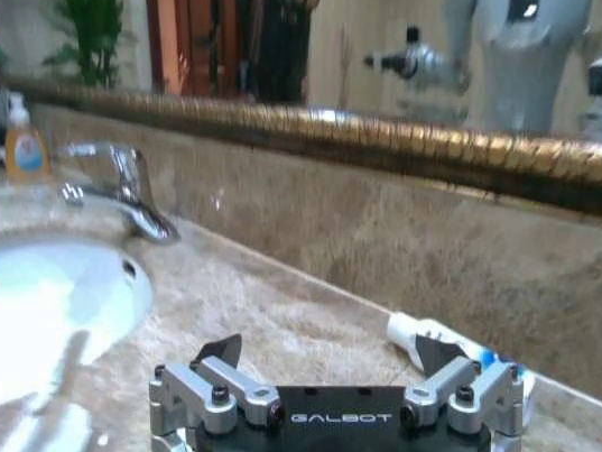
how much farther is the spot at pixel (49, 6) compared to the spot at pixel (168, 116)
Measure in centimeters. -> around 63.2 cm
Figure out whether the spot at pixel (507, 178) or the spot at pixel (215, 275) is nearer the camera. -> the spot at pixel (507, 178)
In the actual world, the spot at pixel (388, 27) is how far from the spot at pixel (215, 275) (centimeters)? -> around 250.3 cm
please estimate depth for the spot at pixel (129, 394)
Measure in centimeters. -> around 34.6 cm
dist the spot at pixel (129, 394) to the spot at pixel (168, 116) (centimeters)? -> around 42.7 cm
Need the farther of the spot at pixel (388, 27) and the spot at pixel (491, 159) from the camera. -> the spot at pixel (388, 27)
